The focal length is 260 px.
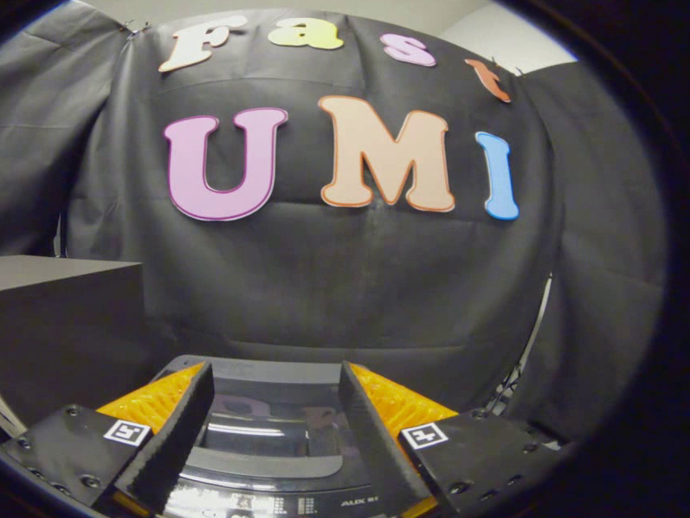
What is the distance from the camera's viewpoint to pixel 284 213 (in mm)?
547

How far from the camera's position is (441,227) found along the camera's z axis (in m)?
0.61

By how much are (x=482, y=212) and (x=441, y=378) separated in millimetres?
533

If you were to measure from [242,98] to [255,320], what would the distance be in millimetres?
620

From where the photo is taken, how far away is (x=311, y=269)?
57.5 centimetres

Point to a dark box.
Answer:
(39, 319)

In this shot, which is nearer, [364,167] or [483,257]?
[364,167]

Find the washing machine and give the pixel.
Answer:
(269,513)

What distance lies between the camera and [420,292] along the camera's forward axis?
62.3 cm

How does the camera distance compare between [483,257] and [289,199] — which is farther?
[483,257]

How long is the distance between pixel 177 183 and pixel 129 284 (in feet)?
1.16

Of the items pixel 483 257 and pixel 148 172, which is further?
pixel 483 257

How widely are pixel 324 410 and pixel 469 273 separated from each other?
1.703 feet

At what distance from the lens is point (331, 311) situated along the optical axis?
593mm

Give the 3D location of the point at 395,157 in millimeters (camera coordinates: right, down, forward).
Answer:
(124, -256, 551)

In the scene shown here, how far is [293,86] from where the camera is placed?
0.51m

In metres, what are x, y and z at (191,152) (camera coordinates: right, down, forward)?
(-0.344, -0.297, 0.499)

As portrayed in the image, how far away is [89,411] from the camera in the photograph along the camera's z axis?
44 mm

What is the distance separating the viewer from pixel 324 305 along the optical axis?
58.9 cm
